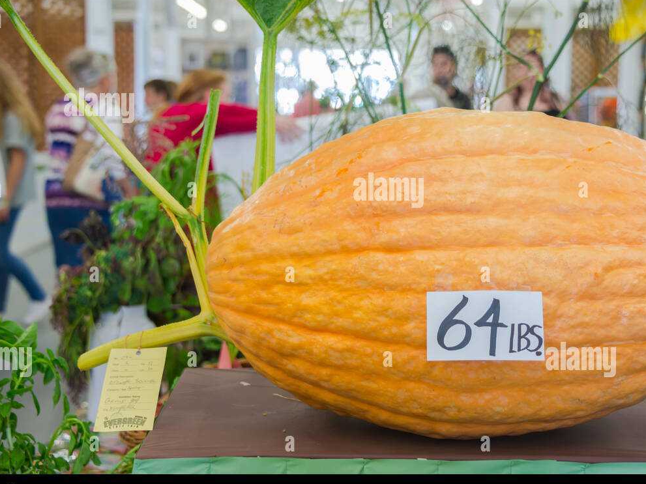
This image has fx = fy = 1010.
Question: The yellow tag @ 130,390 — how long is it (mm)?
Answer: 104 mm

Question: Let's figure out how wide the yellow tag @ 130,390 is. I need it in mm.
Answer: 68 mm

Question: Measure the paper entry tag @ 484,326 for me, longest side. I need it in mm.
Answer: 122 mm

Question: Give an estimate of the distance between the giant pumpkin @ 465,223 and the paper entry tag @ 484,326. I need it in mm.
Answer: 110 mm

